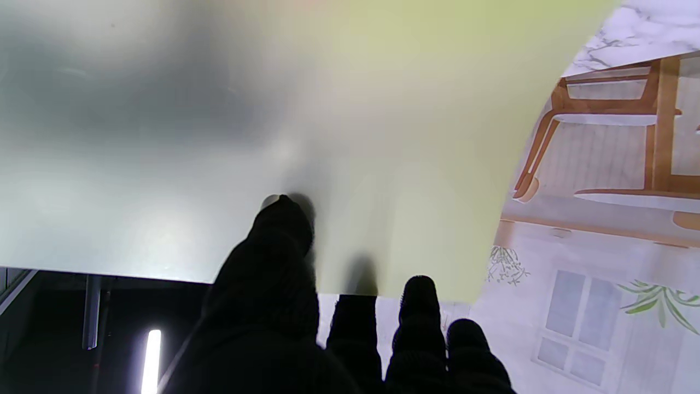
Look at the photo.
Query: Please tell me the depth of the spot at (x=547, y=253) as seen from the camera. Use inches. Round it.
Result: 19 inches
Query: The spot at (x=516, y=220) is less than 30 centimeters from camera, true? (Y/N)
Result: N
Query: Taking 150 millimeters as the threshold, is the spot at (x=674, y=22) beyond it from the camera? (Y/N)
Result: Y
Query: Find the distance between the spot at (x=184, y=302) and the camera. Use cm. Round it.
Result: 466 centimeters
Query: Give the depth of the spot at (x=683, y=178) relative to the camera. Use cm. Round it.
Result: 39 centimeters
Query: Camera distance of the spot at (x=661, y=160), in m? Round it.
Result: 0.41 meters
